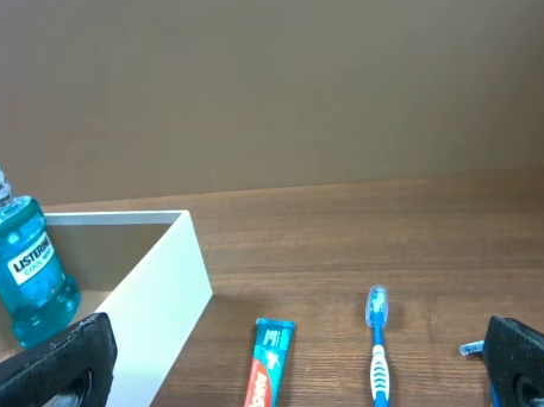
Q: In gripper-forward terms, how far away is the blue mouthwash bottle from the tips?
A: 19.9 cm
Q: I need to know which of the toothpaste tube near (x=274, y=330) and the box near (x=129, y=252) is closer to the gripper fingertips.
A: The toothpaste tube
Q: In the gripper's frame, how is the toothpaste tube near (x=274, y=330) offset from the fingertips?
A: 3.2 cm to the left, then 17.8 cm down, then 18.3 cm forward
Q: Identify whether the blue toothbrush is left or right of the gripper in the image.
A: Right
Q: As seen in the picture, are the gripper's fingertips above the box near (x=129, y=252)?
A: No
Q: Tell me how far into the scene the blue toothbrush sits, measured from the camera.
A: 33.2 cm
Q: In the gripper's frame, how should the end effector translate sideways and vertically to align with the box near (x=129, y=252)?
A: 18.3 cm to the left, then 14.5 cm down
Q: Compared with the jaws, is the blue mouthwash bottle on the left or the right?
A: Left
